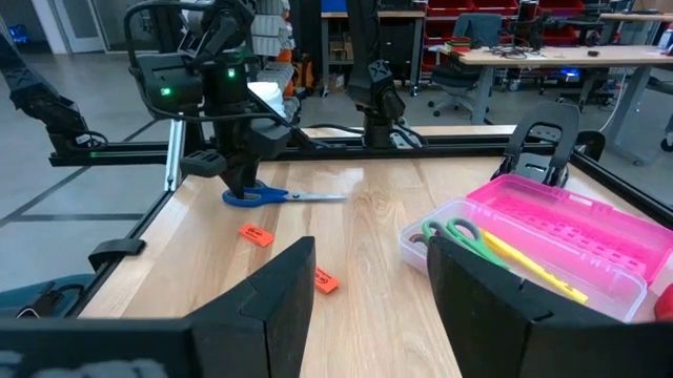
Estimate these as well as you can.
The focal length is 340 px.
If the gripper needs to retreat from the blue-handled scissors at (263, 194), does it go left or right from the camera's viewpoint?
Right
If I rotate the picture 90 degrees clockwise, is the gripper above or below the blue-handled scissors?
Below
